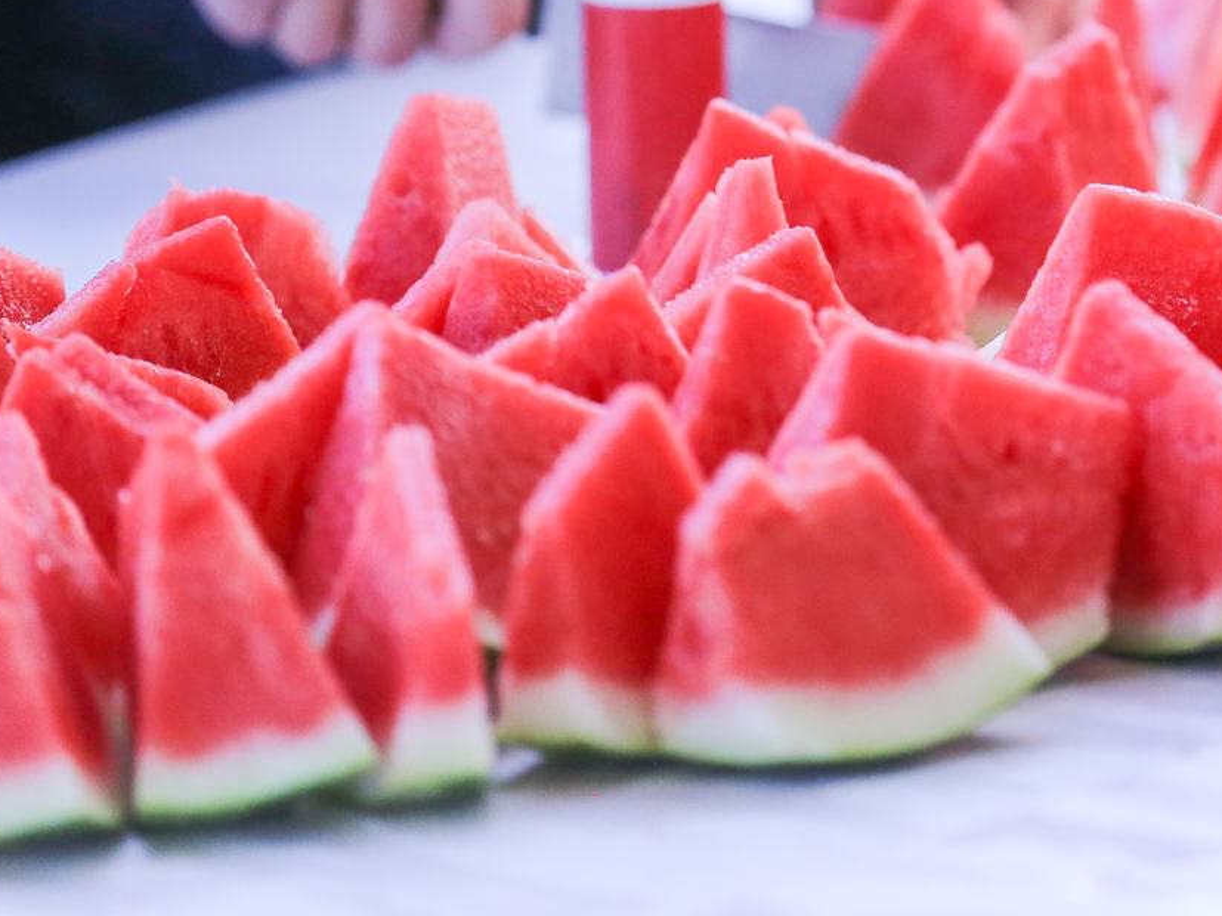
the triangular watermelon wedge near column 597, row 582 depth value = 1.26 meters
